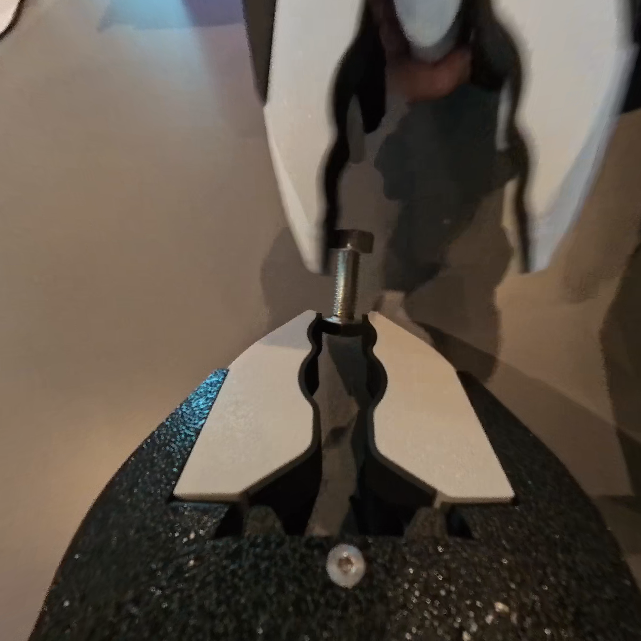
the surface at (333,428) depth value: 137 mm
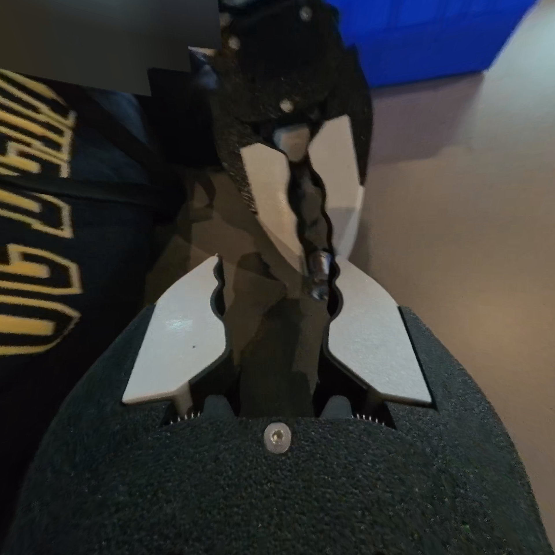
the surface at (399,464) depth value: 44 mm
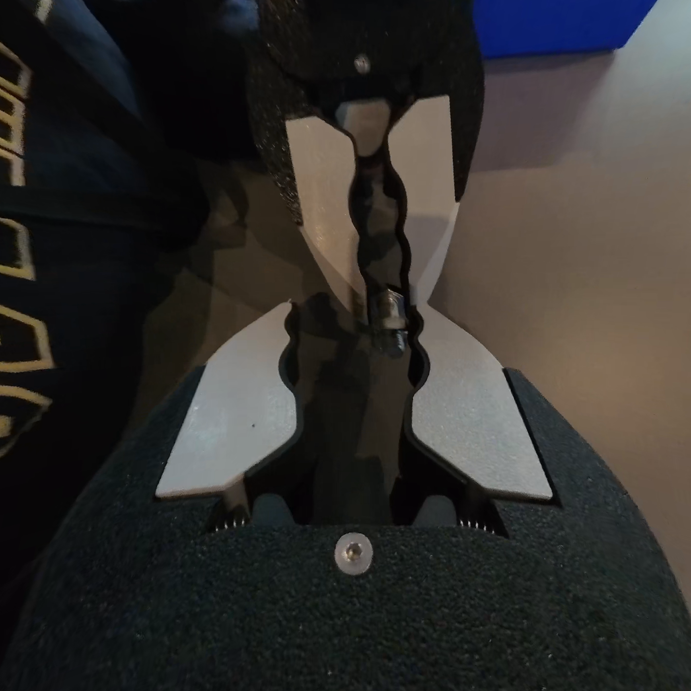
the surface at (645,415) depth value: 154 mm
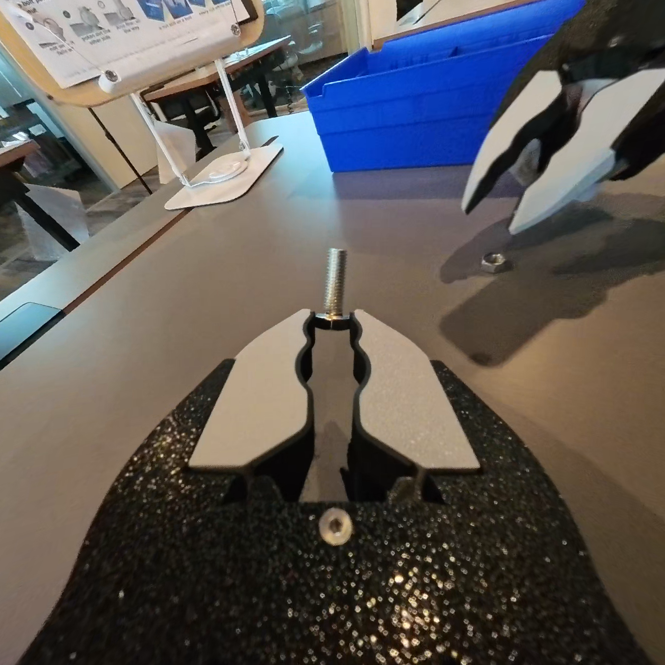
the silver bolt near (334,284) depth value: 130 mm
